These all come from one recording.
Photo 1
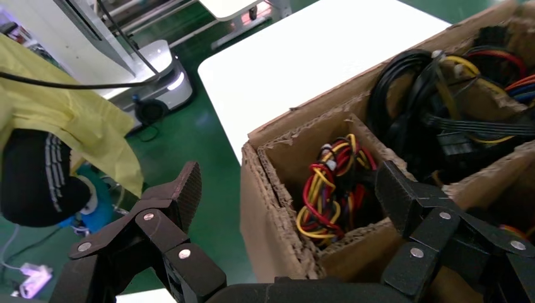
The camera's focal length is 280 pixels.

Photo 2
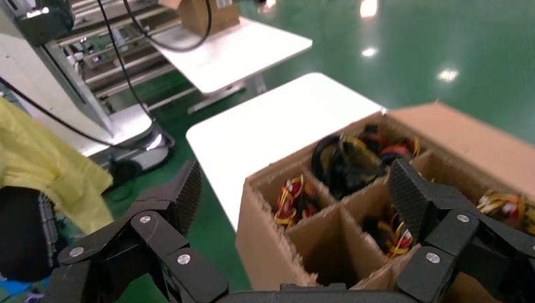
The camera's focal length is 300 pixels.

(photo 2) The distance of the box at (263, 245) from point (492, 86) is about 2103mm.
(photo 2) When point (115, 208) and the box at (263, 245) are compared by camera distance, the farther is point (115, 208).
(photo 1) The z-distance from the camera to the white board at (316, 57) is 703mm.
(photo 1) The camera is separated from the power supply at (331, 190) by 171mm.
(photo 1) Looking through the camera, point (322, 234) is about 164mm away.
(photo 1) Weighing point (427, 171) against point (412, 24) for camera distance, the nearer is point (427, 171).
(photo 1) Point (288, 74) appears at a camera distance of 699mm.
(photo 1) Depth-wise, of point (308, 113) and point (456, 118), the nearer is point (456, 118).
